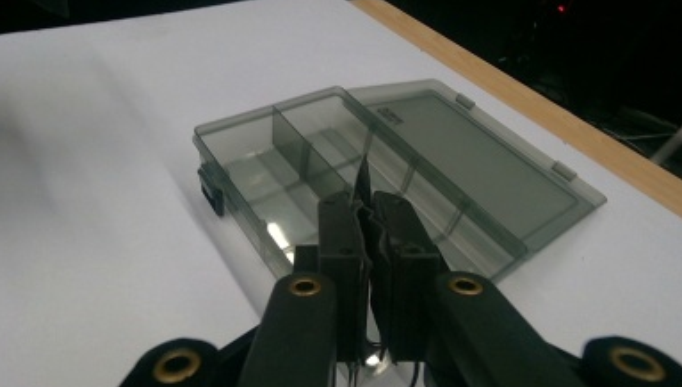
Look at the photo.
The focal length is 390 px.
Operator: I'd like to know which is nearer the camera: the point at [549, 280] or the point at [633, 159].
Robot: The point at [549, 280].
Operator: I'd like to know which is nearer the camera: the point at [9, 188] or the point at [381, 79].
Robot: The point at [9, 188].
Operator: I'd like to know which is nearer the camera: the point at [81, 318] or the point at [259, 134].
Robot: The point at [81, 318].
Operator: Could you work out the distance between the box located at [307, 164] and the point at [259, 134]? (in centimetres) A rough figure will do.
Robot: 5 cm.
